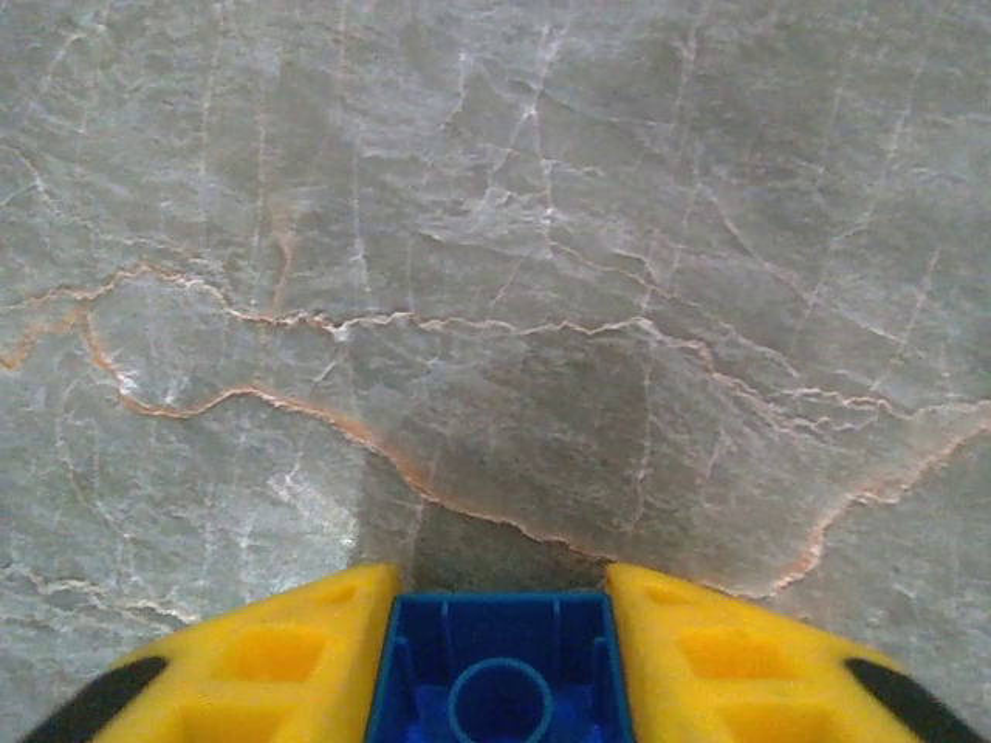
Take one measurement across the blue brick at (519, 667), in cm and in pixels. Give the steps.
True span ≈ 3.2 cm
Edges: (381, 667), (621, 667)
Span in pixels = 621 - 381 = 240 px
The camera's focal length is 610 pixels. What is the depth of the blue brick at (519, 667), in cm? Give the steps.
Depth = focal length · true span / span in pixels = 610 · 3.2 / 240 = 8.1 cm
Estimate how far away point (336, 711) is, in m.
0.062
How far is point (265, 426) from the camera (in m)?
0.102
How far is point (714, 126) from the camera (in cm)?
9.5
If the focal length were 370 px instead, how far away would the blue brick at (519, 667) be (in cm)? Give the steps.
Depth = focal length · true span / span in pixels = 370 · 3.2 / 240 = 4.9 cm
